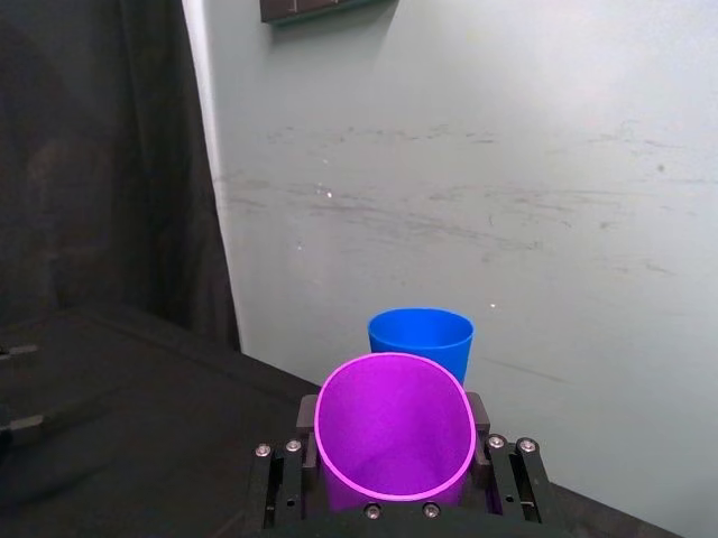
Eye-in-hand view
how much further back is pixel 153,203 compared to the blue cup located at 423,337
Answer: 57.7cm
Compare pixel 301,238 with the purple cup located at 393,426: which one is closer to the camera?
Answer: the purple cup located at 393,426
Which is nearest the camera out of pixel 100,74 and pixel 397,37?
Answer: pixel 397,37
the depth at pixel 43,52?
Answer: 71.5cm
What's the camera depth reading for pixel 652,330?
Answer: 53.7cm
